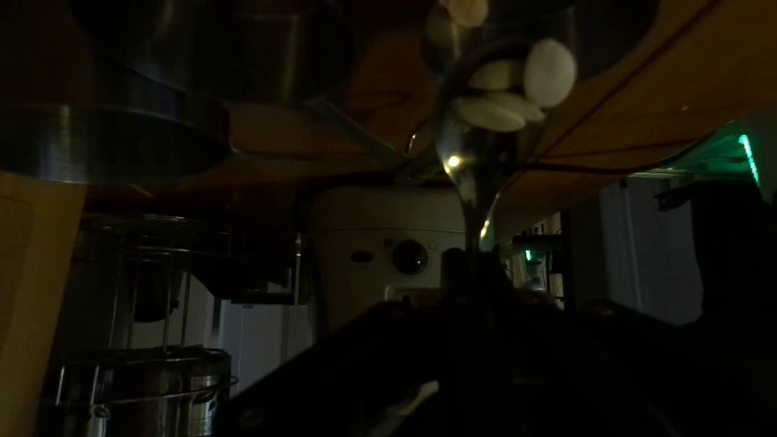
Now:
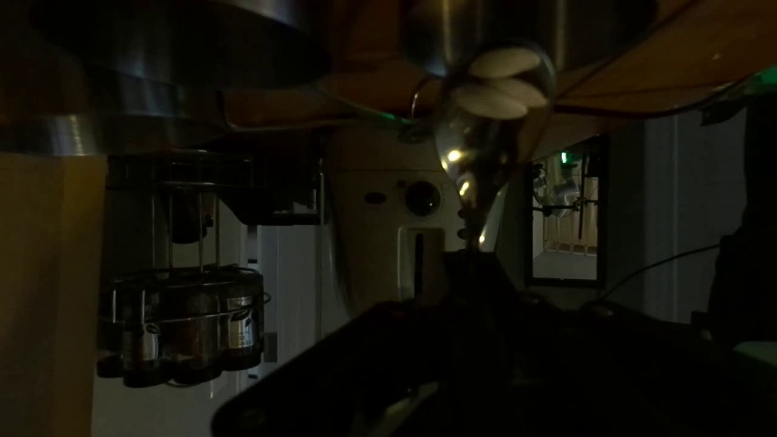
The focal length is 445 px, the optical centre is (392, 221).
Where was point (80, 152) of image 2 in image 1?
[67, 178]
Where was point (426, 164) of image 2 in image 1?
[414, 223]
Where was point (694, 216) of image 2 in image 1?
[658, 311]
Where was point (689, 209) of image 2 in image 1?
[653, 304]
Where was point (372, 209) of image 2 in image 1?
[358, 268]
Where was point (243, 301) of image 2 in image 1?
[208, 381]
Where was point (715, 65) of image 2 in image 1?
[684, 119]
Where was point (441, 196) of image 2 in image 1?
[428, 255]
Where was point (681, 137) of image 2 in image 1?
[636, 234]
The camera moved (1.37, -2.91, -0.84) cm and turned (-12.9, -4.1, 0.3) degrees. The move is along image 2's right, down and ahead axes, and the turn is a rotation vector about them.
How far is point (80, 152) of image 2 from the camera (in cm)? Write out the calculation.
Match in image 1: (67, 178)
Lens distortion: small
With the camera's turn undone = (67, 178) rotated by (12.9, 4.1, -0.3) degrees = (99, 79)
Parallax in y = 79 − 152 = -73 px
Pixels from centre = 79 − 221 = -142 px
Depth = (focal length × move down − pixels from centre × move ahead) ÷ parallax = (445 × (-2.91) − (-142) × (-0.84)) ÷ (-73) = (-1294.95 − 119.28) ÷ (-73) = -1414.23 ÷ (-73) = 19.4 cm
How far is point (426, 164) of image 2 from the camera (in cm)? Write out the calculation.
Match in image 1: (414, 223)
Lens distortion: small
With the camera's turn undone = (414, 223) rotated by (12.9, 4.1, -0.3) degrees = (447, 121)
Parallax in y = 121 − 164 = -43 px
Pixels from centre = 121 − 221 = -100 px
Depth = (focal length × move down − pixels from centre × move ahead) ÷ parallax = (445 × (-2.91) − (-100) × (-0.84)) ÷ (-43) = (-1294.95 − 84) ÷ (-43) = -1378.95 ÷ (-43) = 32.1 cm
